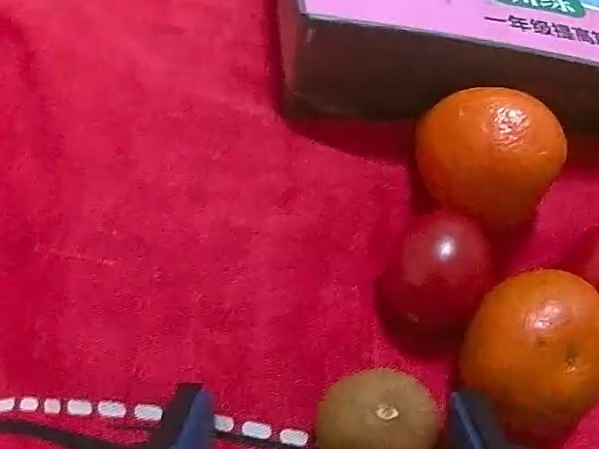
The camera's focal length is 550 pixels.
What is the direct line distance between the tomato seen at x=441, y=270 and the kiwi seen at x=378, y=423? Around 4 centimetres, point to point.
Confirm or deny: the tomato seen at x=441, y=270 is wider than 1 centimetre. yes
